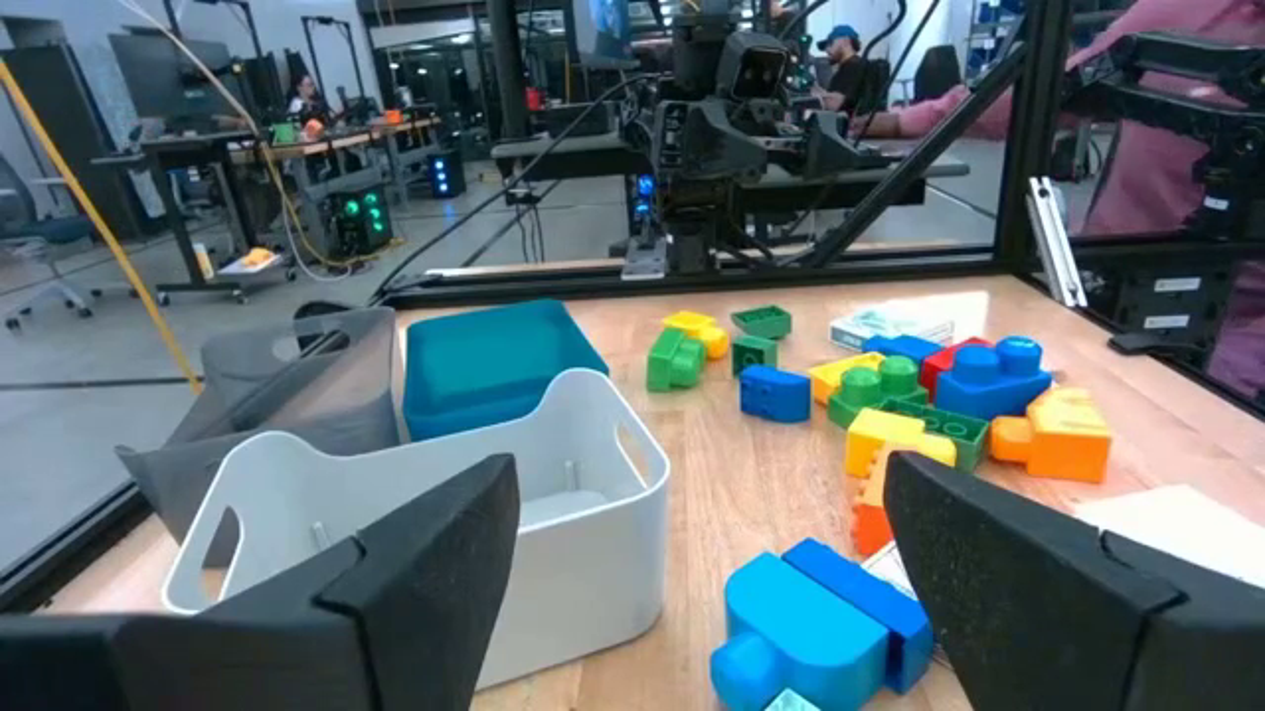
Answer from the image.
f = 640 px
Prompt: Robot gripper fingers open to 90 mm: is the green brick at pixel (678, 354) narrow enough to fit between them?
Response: Yes

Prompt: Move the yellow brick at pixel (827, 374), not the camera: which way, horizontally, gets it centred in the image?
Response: Left

